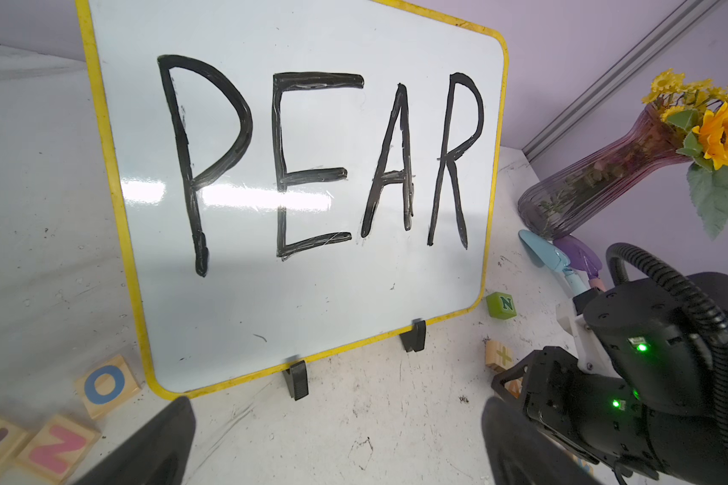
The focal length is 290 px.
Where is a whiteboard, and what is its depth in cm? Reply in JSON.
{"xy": [253, 100], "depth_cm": 19.8}
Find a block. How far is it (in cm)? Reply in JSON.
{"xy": [106, 387], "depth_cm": 20.6}
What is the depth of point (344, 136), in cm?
23.3
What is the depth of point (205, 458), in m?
0.22
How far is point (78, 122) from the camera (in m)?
0.30
